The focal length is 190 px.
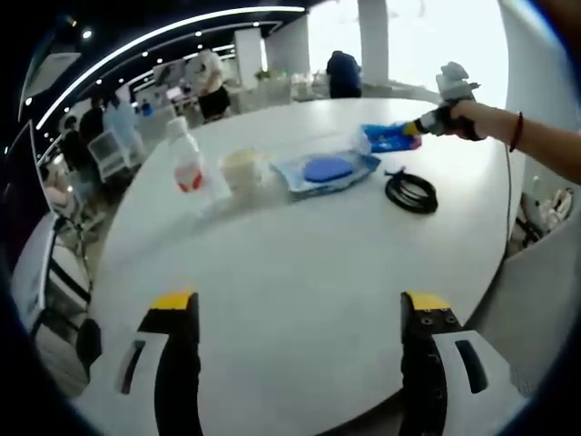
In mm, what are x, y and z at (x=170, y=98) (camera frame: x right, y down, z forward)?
(-2005, -1803, 2116)

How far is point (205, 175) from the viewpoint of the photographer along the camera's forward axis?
0.271 m

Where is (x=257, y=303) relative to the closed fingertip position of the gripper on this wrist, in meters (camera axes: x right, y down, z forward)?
(-0.044, 0.052, 0.075)

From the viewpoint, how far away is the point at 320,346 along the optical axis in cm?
15.9

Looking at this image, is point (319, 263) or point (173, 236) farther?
point (173, 236)

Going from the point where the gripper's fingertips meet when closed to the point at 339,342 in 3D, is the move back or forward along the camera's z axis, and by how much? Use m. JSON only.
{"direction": "forward", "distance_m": 0.035}

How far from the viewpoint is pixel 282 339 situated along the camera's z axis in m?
0.167

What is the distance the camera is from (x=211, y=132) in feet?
2.424

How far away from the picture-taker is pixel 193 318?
0.078m

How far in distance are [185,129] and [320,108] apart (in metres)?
0.824

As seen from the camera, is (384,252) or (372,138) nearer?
(384,252)

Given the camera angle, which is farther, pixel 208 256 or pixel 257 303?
pixel 208 256

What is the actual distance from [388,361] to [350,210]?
0.751 feet

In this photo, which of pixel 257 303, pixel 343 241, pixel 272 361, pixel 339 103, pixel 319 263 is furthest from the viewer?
pixel 339 103

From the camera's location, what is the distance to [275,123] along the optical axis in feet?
2.299

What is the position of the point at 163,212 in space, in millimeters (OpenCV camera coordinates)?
(-287, -3, 339)

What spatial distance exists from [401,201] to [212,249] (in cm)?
31.6

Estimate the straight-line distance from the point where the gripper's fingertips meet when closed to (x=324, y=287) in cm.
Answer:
9.8

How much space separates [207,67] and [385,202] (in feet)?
8.031

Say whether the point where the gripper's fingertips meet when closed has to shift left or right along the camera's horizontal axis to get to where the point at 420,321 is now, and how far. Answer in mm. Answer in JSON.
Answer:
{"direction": "right", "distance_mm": 61}

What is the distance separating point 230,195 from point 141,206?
0.867 ft

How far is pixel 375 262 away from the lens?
0.749ft

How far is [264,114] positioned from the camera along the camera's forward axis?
862mm

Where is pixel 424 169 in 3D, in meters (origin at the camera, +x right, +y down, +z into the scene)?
(0.311, -0.109, 0.392)

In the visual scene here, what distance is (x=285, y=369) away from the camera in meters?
0.142

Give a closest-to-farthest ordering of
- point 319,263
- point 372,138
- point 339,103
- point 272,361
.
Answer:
point 272,361 < point 319,263 < point 372,138 < point 339,103

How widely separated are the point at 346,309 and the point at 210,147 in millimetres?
623
